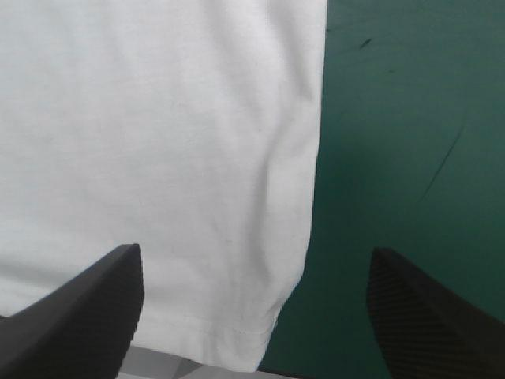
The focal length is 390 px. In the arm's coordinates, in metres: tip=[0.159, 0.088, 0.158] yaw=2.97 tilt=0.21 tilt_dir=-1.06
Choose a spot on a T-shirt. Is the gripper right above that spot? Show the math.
T-shirt: pixel (160, 118)
Spot straight below the gripper: (274, 206)
Offset right in the image ≈ -0.058 m
Offset up in the image ≈ 0.042 m
Image right, in the arm's axes = (cos(yaw), sin(yaw)) = (cos(2.97), sin(2.97)) = (-0.985, 0.171)
Image up, in the arm's axes = (-sin(yaw), cos(yaw)) = (-0.171, -0.985)
Move = offset right × image right + offset up × image up = -0.058 × (-0.985, 0.171) + 0.042 × (-0.171, -0.985) = (0.050, -0.051) m
Target = tip + move = (0.159, 0.088) + (0.050, -0.051) = (0.209, 0.037) m
Length of the move = √(0.050² + (-0.051)²) = 0.071 m
Lined up (within 0.02 m)? 0.071 ≥ 0.02, so no
